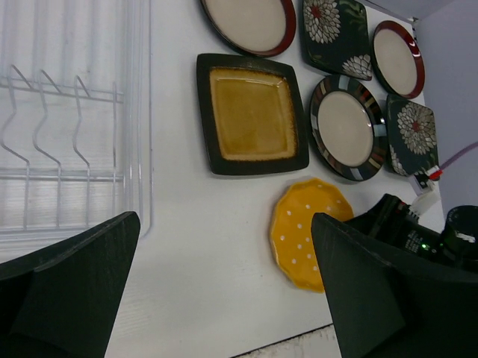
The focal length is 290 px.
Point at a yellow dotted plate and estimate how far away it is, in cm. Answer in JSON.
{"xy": [308, 198], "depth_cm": 52.2}
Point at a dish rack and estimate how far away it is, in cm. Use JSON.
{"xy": [77, 168], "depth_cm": 36.5}
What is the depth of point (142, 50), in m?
0.427
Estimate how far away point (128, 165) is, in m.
0.396
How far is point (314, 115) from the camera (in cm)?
54.4
